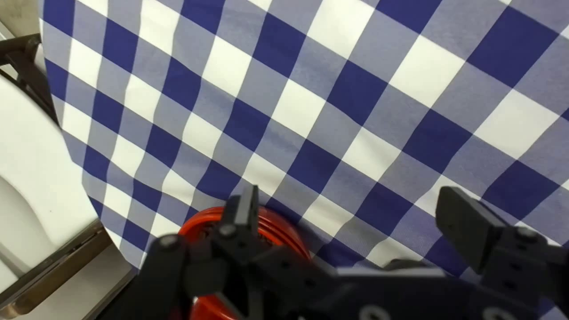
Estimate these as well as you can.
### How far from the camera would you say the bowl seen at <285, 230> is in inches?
The camera is 13.3 in from the bowl seen at <285, 230>.

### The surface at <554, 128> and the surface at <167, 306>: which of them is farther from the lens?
The surface at <554, 128> is the more distant one.

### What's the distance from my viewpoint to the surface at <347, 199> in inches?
It's about 14.0 in away.

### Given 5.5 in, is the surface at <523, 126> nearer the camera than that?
No

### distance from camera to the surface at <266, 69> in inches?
I'd estimate 12.5 in.

